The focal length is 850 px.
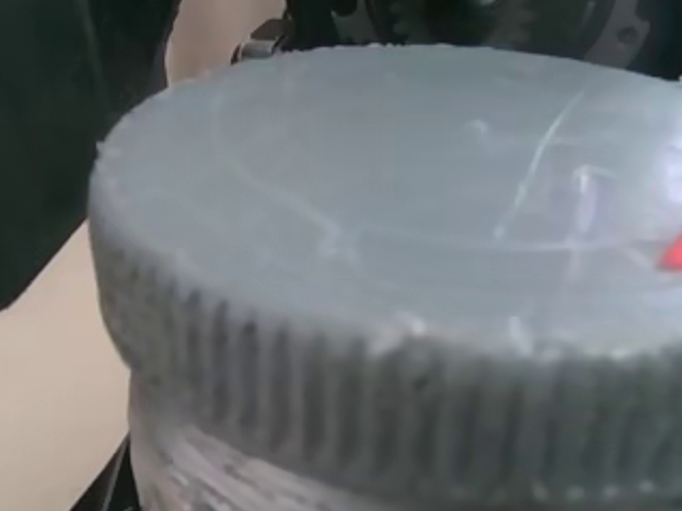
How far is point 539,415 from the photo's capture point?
0.050 m

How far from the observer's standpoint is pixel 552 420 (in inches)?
1.98

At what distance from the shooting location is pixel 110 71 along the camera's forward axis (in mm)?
87

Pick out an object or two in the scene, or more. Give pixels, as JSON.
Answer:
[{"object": "lid", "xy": [492, 257]}]

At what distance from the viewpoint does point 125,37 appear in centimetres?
8.9

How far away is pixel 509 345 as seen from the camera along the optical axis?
0.164ft

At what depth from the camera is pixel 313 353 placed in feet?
0.168

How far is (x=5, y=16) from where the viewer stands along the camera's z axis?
69 millimetres
